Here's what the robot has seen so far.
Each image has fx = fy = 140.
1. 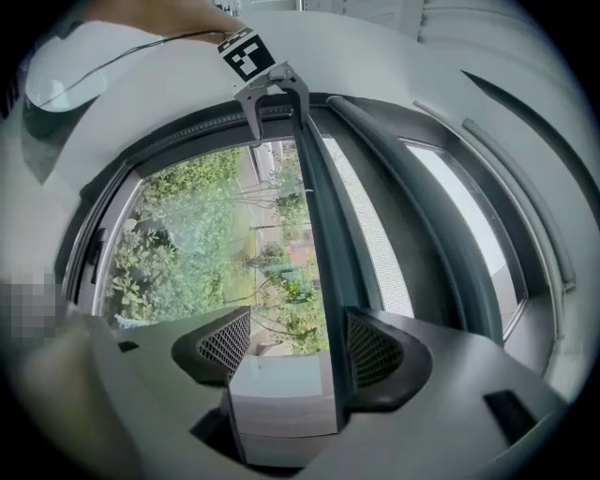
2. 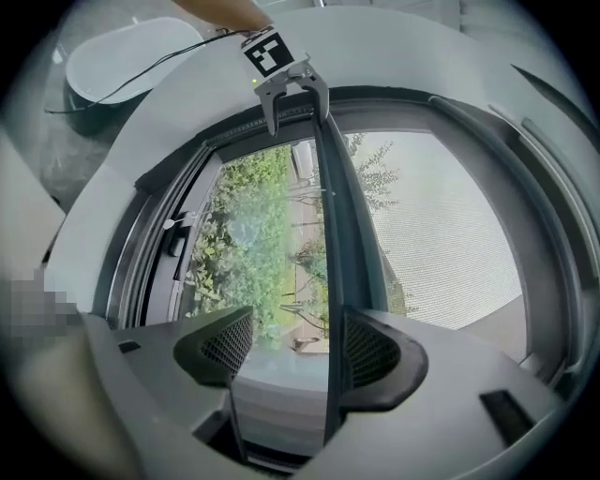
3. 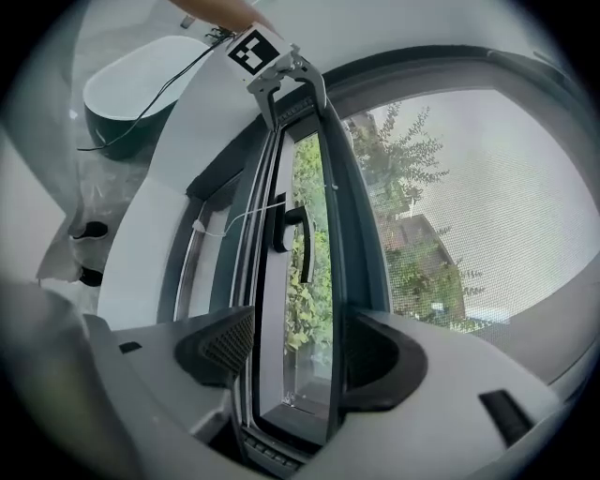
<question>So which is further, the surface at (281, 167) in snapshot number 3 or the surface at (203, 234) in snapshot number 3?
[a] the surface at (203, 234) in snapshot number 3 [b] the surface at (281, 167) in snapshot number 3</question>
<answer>a</answer>
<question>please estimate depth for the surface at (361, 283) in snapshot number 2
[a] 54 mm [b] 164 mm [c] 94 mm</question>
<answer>c</answer>
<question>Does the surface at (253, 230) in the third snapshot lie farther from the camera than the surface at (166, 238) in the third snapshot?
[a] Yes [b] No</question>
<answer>b</answer>
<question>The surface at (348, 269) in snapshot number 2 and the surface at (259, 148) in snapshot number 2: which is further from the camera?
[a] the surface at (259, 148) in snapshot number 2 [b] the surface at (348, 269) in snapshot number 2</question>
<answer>a</answer>
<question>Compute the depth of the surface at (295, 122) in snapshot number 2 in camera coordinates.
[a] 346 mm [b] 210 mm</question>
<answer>a</answer>
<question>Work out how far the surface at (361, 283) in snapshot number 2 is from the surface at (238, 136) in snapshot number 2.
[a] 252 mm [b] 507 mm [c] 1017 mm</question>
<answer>b</answer>
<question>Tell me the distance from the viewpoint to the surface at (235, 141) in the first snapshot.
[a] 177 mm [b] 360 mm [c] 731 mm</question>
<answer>b</answer>
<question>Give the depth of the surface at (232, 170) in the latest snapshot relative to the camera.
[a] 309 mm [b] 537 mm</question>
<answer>b</answer>
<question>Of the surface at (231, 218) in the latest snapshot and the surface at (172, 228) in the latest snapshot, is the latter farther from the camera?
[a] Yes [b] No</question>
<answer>a</answer>
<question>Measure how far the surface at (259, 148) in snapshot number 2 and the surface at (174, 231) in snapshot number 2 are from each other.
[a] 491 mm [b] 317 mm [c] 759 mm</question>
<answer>b</answer>
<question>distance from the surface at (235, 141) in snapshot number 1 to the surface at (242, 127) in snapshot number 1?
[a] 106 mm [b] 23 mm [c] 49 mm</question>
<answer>c</answer>
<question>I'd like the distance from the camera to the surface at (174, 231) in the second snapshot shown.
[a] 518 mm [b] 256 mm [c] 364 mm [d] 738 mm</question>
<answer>b</answer>
